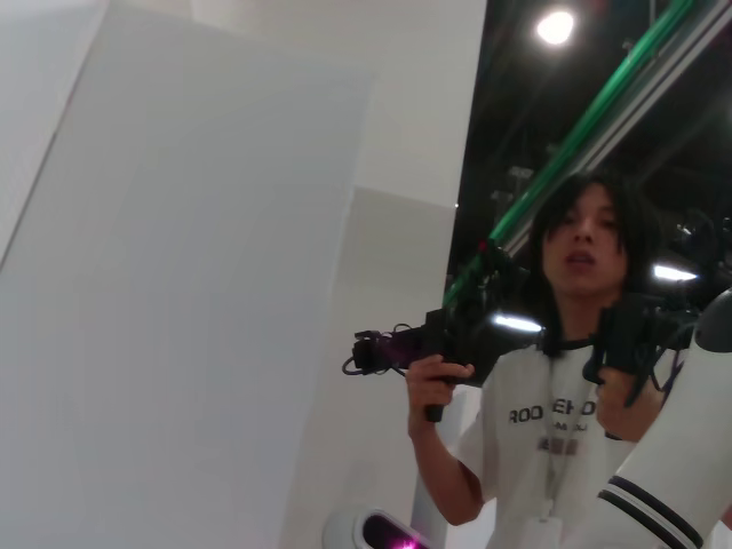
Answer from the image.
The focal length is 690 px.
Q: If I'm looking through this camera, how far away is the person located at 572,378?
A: About 1096 mm
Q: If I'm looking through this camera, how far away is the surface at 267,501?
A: About 786 mm
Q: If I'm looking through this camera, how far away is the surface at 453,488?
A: About 1104 mm
